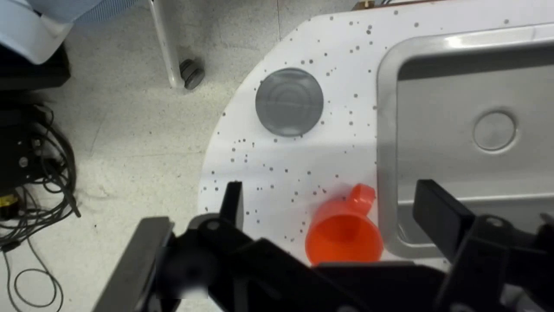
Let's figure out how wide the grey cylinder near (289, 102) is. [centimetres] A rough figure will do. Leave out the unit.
5
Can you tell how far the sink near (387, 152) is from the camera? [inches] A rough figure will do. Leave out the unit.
10
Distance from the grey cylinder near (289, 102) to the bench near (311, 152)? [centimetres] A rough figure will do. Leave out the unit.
5
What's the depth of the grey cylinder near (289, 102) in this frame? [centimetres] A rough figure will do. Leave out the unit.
25
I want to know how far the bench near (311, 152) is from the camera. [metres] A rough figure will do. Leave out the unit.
0.27
